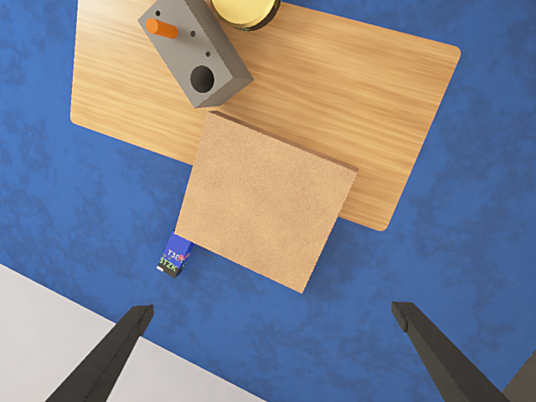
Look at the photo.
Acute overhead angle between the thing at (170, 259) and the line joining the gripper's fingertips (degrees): 62°
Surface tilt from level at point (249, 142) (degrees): 0°
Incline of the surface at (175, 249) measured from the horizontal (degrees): 0°
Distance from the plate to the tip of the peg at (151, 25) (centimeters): 4.2 centimetres
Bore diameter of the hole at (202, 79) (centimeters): 3.1 centimetres
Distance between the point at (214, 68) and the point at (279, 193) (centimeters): 17.7 centimetres
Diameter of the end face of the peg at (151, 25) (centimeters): 1.5 centimetres
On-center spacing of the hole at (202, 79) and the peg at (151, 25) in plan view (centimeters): 6.2 centimetres
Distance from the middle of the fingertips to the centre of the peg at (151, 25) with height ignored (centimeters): 24.4 centimetres
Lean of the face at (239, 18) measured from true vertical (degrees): 89°
